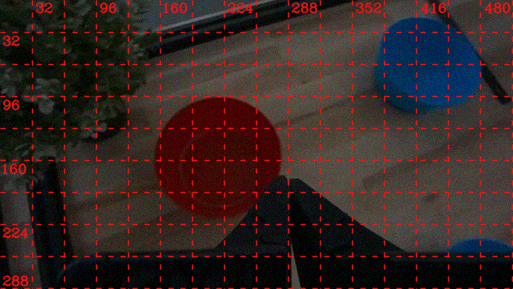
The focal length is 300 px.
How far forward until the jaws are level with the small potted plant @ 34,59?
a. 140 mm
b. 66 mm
b
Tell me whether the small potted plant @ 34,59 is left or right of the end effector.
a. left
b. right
a
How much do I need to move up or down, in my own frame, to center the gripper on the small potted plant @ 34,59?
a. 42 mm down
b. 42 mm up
b
